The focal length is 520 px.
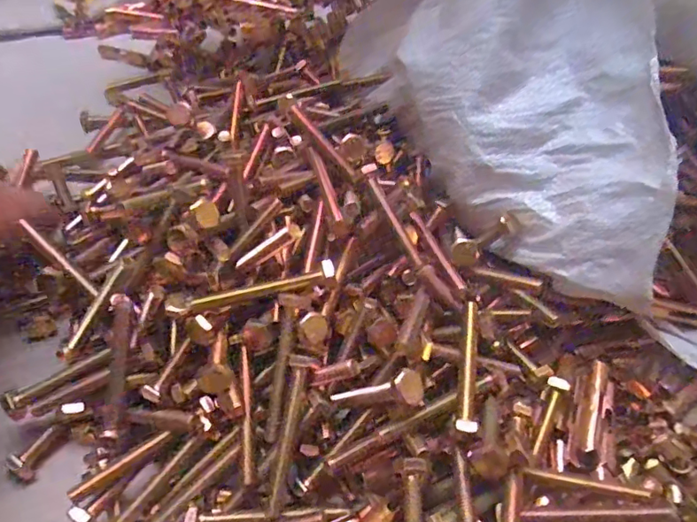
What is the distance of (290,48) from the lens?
0.469 metres

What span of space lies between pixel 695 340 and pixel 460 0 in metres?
0.212

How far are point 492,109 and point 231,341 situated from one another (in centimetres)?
17.1

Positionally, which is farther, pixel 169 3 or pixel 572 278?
pixel 169 3

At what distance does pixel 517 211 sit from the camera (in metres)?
0.267

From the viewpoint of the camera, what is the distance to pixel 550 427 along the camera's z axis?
9.07 inches

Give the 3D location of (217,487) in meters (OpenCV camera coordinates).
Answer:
(-0.057, 0.099, 0.231)

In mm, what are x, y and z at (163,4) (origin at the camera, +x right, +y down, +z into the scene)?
(-178, -247, 512)

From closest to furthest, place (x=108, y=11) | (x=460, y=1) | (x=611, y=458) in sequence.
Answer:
1. (x=611, y=458)
2. (x=460, y=1)
3. (x=108, y=11)

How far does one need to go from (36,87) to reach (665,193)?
52.2 cm

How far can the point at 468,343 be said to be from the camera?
235mm

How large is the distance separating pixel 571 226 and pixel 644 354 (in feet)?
0.261

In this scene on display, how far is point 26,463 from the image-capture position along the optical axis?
9.62 inches

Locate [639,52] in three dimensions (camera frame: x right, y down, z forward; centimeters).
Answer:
(13.2, -9.5, 23.0)

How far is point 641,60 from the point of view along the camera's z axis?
0.753ft

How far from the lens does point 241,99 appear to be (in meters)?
0.332

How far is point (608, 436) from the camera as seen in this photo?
0.225m

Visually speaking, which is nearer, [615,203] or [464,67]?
[615,203]

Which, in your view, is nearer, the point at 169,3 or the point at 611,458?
the point at 611,458

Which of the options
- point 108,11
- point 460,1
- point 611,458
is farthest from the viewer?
point 108,11

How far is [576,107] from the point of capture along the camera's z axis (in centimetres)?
25.6

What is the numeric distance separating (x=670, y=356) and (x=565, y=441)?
7.3cm

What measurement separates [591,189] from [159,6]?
452mm
